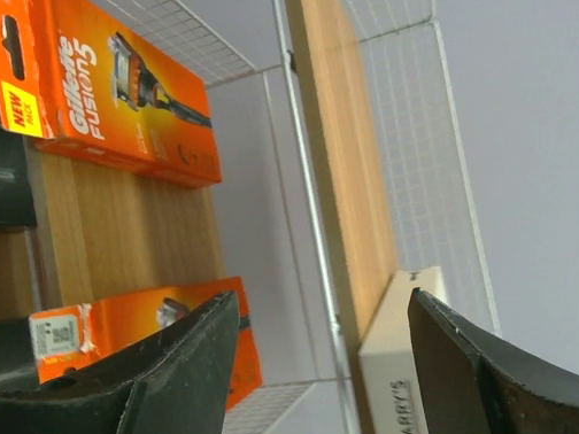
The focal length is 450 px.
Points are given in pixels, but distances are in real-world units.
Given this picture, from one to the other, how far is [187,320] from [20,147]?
44.9 cm

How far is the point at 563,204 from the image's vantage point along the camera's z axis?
40.8 cm

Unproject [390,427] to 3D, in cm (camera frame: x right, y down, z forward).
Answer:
(4.4, 9.4, 19.2)

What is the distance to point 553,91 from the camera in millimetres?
416

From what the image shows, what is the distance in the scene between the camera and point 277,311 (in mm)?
487

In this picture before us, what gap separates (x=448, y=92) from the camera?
38.0cm

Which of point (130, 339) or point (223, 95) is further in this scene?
point (223, 95)

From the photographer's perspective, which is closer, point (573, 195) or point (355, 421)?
point (355, 421)

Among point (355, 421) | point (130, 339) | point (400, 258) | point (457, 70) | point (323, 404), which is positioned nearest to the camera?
point (355, 421)

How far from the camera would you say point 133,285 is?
0.31 m

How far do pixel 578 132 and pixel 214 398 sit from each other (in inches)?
16.91

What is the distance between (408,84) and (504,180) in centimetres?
13.8

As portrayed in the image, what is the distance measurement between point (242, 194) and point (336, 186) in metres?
0.29

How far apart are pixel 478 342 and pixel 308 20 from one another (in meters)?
0.18

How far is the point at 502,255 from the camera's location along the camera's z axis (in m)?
0.43

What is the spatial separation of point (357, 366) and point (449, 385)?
106 millimetres

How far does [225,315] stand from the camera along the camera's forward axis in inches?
5.22

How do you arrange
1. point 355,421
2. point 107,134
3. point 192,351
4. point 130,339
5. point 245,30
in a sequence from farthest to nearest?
point 245,30, point 107,134, point 130,339, point 355,421, point 192,351

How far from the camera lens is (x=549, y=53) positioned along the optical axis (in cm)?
42.0

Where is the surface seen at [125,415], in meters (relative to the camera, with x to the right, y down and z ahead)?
(-0.025, 0.030, 0.068)

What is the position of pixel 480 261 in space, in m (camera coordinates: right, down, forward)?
(0.158, 0.036, 0.361)

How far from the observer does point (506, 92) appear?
432mm

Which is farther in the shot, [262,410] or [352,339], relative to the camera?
[262,410]
